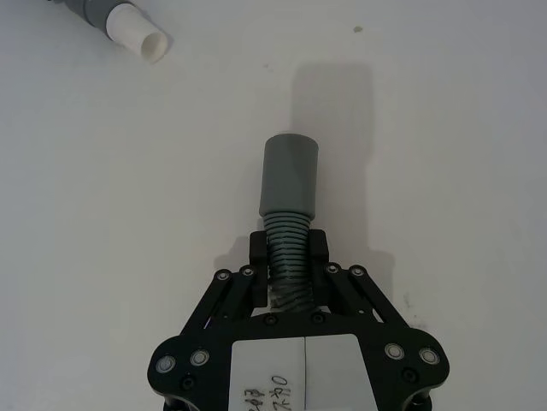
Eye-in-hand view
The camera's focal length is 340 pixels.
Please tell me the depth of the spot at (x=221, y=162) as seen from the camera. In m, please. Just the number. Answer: 0.198
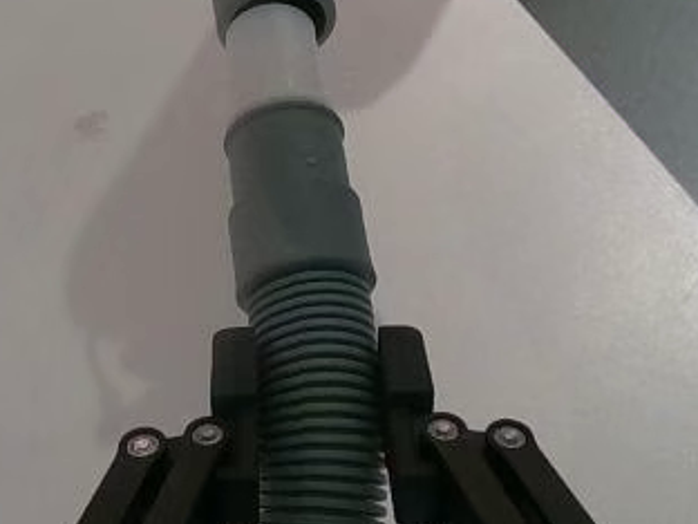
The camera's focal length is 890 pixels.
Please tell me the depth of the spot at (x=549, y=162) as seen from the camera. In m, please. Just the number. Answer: 0.378
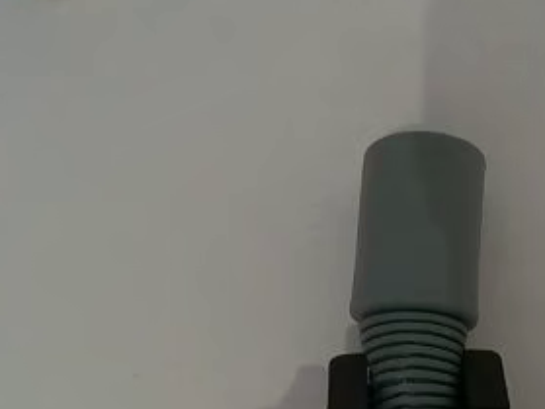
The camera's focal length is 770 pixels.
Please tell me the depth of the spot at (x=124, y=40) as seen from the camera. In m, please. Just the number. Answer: 0.224
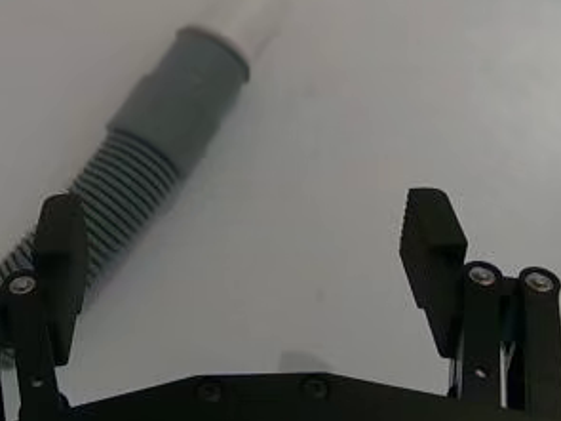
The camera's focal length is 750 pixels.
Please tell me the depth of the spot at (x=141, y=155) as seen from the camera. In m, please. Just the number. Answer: 0.177
